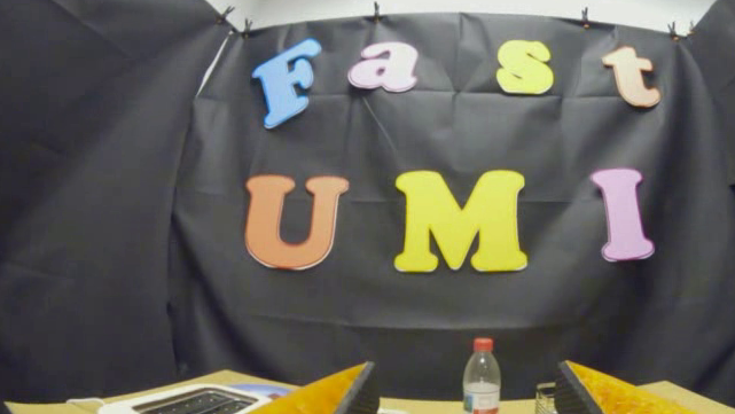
distance from camera to the red cap at 483,345? Tell me briefly.
Answer: From where the picture was taken, the red cap at 483,345 is about 54 centimeters away.
I need to know if the point at 337,190 is closer than 200 centimeters to the camera. Write 1 for yes and 0 for no.
Answer: 1
Calculate the distance from the red cap at 483,345 to the point at 337,323. Tell me briefly.
Answer: distance from the red cap at 483,345 to the point at 337,323 is roughly 52 centimeters
